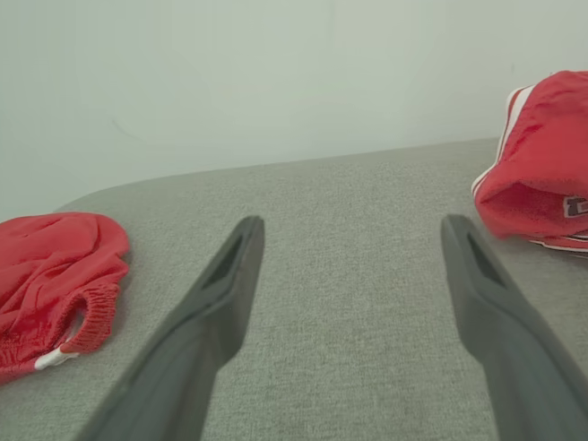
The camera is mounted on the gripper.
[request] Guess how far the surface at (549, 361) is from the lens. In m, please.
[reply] Depth: 0.067 m.
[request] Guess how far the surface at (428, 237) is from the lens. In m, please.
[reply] Depth: 0.306 m.
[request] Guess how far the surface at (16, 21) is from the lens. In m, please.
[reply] Depth: 0.608 m.
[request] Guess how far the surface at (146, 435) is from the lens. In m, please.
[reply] Depth: 0.063 m.
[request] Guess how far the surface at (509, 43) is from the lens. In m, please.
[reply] Depth: 0.560 m.
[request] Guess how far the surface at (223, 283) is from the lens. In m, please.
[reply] Depth: 0.089 m.
